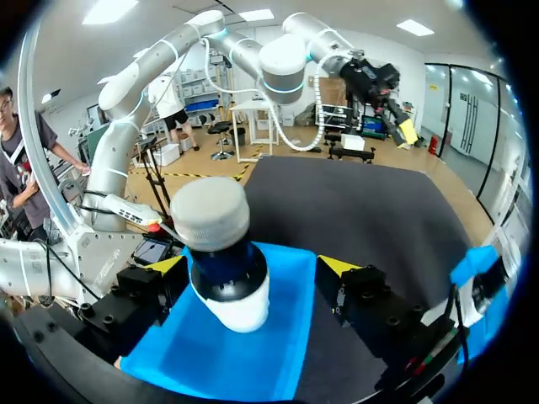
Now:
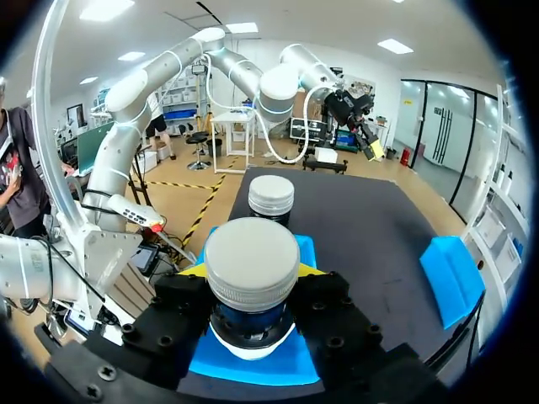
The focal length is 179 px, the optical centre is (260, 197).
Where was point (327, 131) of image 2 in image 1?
[352, 117]
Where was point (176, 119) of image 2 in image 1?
[198, 111]
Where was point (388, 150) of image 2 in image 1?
[417, 136]
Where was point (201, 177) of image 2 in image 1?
[224, 167]
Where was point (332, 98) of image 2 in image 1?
[348, 69]
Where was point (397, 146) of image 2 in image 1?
[425, 134]
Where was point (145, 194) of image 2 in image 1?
[163, 188]
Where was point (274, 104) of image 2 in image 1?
[279, 82]
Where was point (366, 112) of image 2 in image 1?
[391, 86]
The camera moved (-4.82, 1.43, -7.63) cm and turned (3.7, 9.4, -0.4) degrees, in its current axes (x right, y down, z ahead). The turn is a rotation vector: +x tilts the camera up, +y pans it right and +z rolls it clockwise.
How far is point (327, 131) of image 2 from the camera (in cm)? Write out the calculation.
In image 1: (352, 117)
Lens distortion: too large to triangulate
Estimated depth ≈ 228.6 cm
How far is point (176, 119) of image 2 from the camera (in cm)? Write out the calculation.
In image 1: (198, 111)
Lens distortion: too large to triangulate
Estimated depth ≈ 362.0 cm
